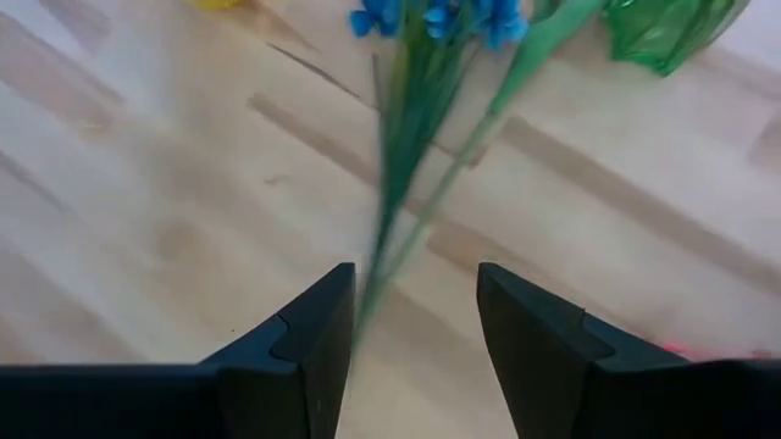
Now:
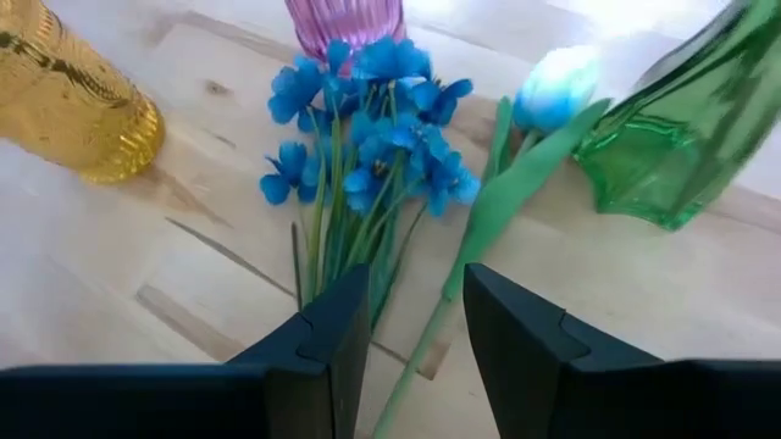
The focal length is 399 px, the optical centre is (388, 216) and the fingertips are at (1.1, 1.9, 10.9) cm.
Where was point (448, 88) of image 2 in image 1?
out of view
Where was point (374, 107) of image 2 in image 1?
out of view
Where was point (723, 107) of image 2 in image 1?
out of view
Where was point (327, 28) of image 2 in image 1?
out of view
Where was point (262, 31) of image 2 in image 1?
out of view
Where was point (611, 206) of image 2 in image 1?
[623, 55]
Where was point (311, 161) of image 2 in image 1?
[392, 1]
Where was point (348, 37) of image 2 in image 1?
out of view
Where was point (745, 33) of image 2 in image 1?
out of view
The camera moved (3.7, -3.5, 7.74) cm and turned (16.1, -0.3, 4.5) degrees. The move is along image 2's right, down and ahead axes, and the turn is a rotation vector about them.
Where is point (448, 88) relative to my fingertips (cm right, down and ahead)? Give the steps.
In image 1: out of view, so can't triangulate
Depth ~ 19.9 cm
Right of the camera = (x - centre x) * depth / focal length = (448 - 388) * 19.9 / 399 = 3.0 cm
Down from the camera = (y - centre y) * depth / focal length = (88 - 216) * 19.9 / 399 = -6.4 cm
From the fingertips = (right, down, depth) - fingertips = (3.0, -6.4, 19.9) - (1.1, 1.9, 10.9) = (1.9, -8.3, 9.0) cm
Between the fingers? no
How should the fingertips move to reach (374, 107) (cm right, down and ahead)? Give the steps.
In image 1: out of view, so can't triangulate
Depth ~ 19.6 cm
Right of the camera = (x - centre x) * depth / focal length = (374 - 388) * 19.6 / 399 = -0.7 cm
Down from the camera = (y - centre y) * depth / focal length = (107 - 216) * 19.6 / 399 = -5.4 cm
From the fingertips = (right, down, depth) - fingertips = (-0.7, -5.4, 19.6) - (1.1, 1.9, 10.9) = (-1.8, -7.3, 8.7) cm
Between the fingers? no
